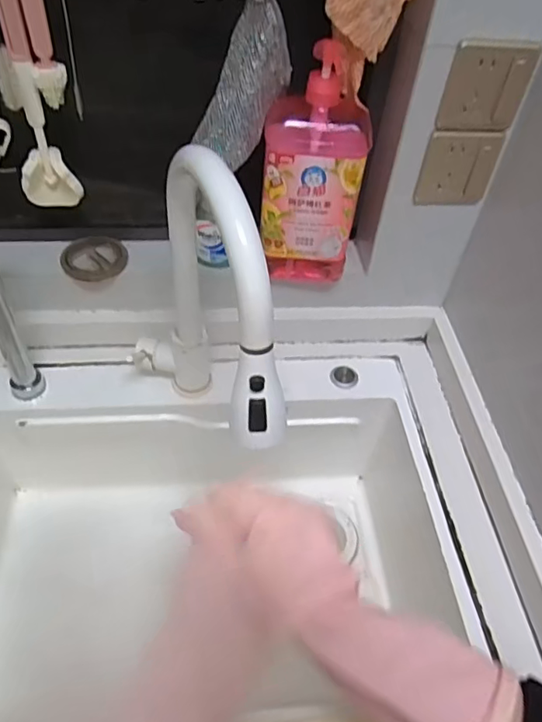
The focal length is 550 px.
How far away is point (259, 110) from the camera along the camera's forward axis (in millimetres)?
598

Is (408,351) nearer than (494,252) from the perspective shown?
No

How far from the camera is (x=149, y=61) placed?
2.199 ft

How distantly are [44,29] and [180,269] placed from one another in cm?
25.5

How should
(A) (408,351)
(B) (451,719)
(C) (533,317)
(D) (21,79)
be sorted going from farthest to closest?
(A) (408,351) → (C) (533,317) → (D) (21,79) → (B) (451,719)

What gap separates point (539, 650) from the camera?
1.820 feet

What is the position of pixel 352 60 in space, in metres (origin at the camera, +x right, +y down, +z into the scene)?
(0.084, -0.313, 0.575)

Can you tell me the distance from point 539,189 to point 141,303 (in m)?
0.545

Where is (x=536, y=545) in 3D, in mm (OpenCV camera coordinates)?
(275, 191, 572)

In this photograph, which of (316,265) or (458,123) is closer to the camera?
(458,123)

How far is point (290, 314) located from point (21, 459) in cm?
47.4

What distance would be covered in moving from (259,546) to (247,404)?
4.97 inches

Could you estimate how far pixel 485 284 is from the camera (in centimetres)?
74.0

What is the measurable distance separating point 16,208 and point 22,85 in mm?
188

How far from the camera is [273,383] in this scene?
0.465 m

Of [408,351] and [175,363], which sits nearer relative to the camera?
[175,363]

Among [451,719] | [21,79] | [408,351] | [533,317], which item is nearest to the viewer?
[451,719]

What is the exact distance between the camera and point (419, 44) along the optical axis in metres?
0.549

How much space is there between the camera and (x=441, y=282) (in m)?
0.792

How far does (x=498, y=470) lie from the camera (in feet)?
2.073

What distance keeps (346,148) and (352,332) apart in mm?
299

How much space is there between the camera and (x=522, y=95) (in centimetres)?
57.8

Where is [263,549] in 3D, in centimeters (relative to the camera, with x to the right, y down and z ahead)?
(-0.5, 12.7, 37.1)
